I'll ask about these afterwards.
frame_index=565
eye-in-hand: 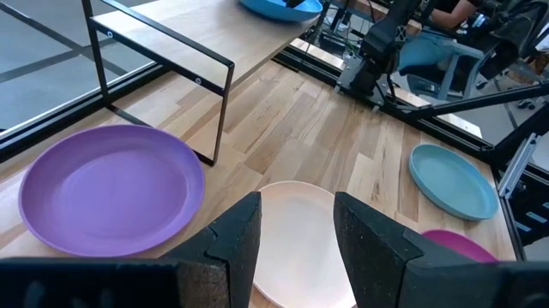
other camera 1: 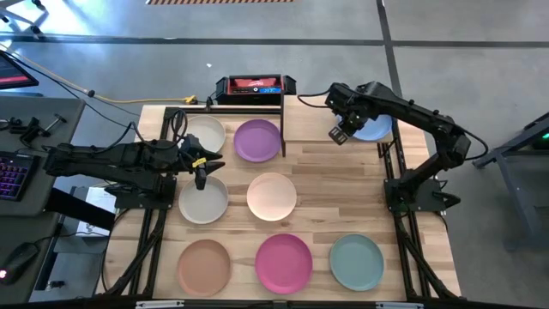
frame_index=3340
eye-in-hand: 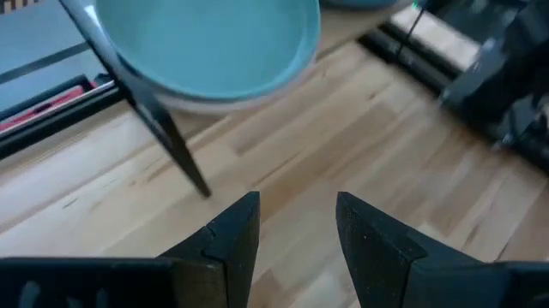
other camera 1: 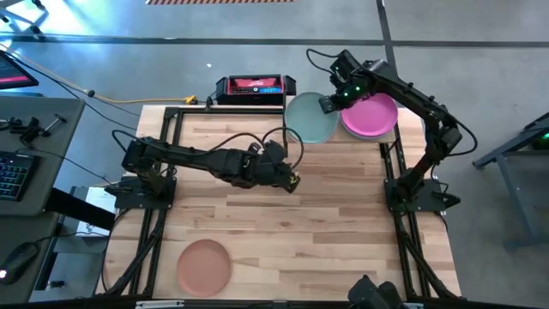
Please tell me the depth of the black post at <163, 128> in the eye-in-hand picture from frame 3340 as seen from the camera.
19.8 cm.
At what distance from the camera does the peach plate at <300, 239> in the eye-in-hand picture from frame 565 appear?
38.2 cm.
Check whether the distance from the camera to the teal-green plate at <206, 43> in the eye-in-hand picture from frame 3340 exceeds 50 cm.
No.
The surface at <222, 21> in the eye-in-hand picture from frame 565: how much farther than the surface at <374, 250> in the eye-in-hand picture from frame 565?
36.7 cm.
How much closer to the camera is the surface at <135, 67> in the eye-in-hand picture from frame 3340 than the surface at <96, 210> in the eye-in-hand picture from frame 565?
11.7 cm.
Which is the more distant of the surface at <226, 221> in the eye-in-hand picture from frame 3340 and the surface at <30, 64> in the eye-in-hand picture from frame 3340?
The surface at <30, 64> in the eye-in-hand picture from frame 3340.
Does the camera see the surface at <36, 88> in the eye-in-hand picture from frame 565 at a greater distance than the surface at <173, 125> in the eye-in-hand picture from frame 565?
Yes.
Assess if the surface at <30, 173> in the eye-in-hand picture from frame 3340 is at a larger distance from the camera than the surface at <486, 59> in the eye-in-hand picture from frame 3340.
No.
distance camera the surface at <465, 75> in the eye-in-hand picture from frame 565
198.4 cm.
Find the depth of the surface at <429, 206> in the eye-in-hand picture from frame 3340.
37.6 cm.
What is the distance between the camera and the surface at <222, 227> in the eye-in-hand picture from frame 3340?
7.4 cm.
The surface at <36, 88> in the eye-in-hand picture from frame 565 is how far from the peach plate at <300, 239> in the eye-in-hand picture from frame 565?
192.1 cm.
